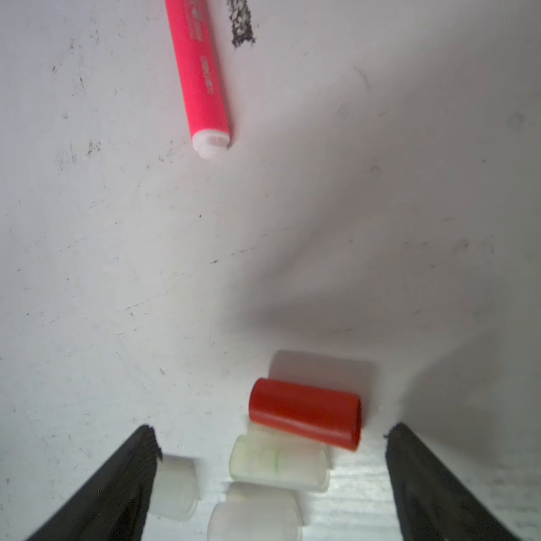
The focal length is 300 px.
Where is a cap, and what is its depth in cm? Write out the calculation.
Position in the image: (277, 463)
Edges: (232, 451), (330, 466)
Size in the image = √((330 - 232)² + (466 - 451)²) = 99 px
Real size ≈ 4.2 cm
Depth = focal length · real size / size in the image = 300 · 4.2 / 99 = 12.7 cm
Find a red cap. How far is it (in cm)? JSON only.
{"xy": [305, 411], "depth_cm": 10.4}
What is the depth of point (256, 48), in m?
0.121
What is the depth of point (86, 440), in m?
0.170
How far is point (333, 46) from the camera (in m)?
0.109
